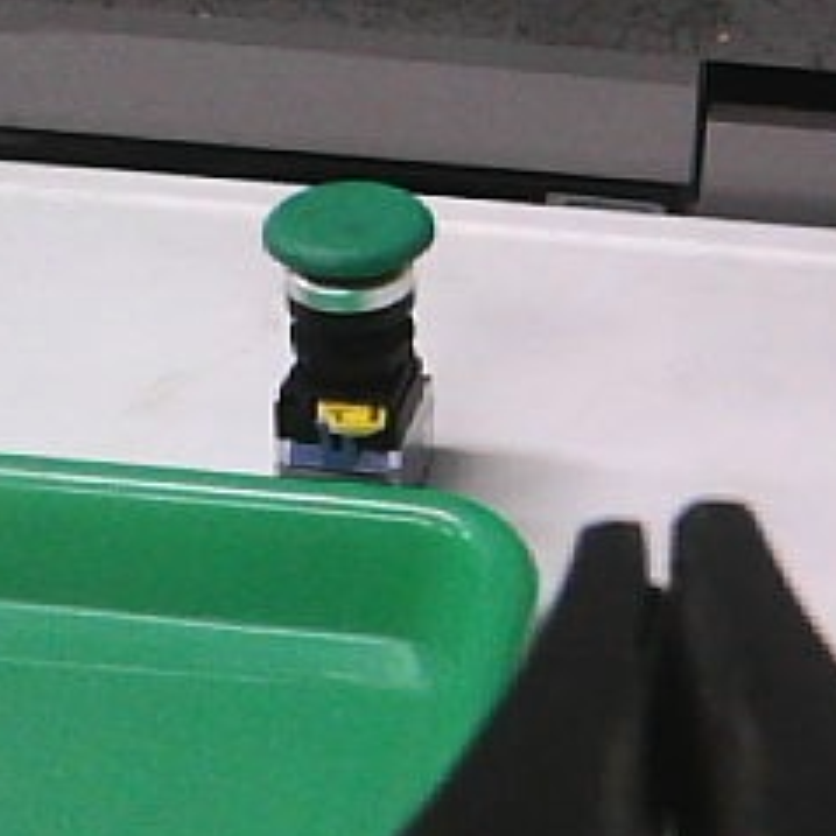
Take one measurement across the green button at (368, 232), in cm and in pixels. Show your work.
Physical size ≈ 3.7 cm
Opposite edges: (264, 232), (431, 232)
Size in the image = 431 - 264 = 167 px
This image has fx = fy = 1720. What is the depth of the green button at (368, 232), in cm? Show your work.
Distance from the camera = focal length × physical size / size in the image = 1720 × 3.7 / 167 = 38.1 cm
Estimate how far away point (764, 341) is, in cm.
49.1
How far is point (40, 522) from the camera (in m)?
0.38
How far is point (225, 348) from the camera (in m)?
0.48
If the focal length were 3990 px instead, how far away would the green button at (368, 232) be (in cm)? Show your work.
Distance from the camera = focal length × physical size / size in the image = 3990 × 3.7 / 167 = 88.4 cm
